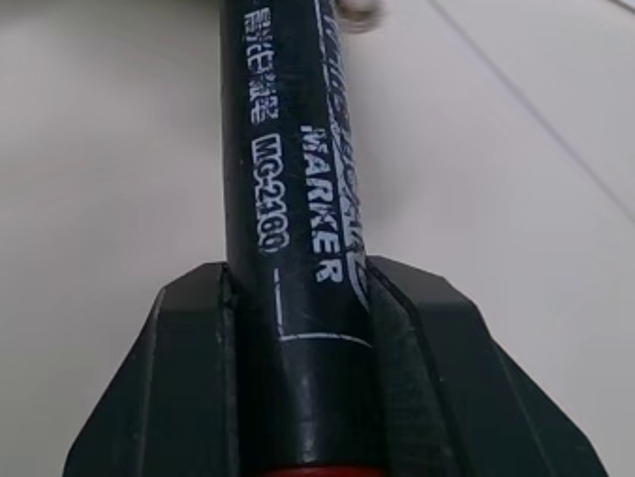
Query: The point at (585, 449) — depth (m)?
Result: 0.066 meters
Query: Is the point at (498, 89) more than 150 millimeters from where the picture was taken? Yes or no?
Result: Yes
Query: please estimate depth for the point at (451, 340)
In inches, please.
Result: 2.9 inches
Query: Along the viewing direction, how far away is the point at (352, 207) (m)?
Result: 0.096 meters
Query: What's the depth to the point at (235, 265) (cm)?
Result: 9.1 centimeters
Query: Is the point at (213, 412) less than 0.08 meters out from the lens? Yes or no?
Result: Yes
